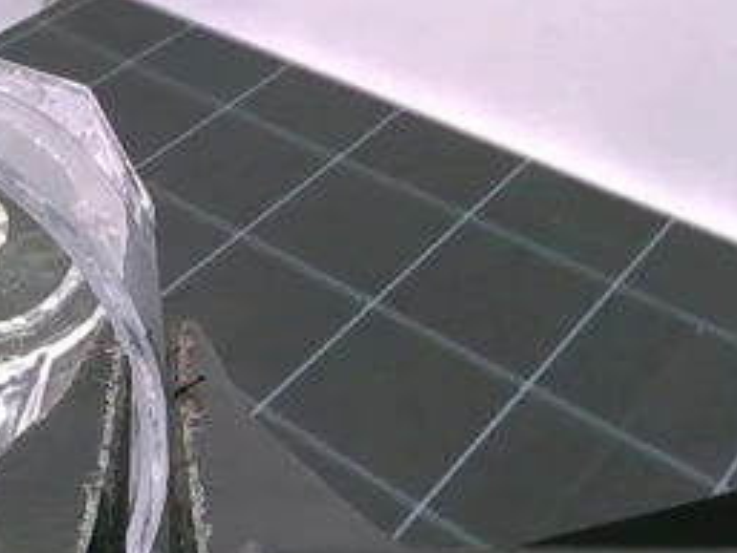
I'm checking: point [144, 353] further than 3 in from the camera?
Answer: Yes.
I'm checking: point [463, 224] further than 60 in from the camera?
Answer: No.
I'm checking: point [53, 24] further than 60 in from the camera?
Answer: No.
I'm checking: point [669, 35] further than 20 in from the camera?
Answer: Yes.
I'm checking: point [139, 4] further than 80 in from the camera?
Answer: No.
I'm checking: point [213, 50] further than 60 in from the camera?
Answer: No.
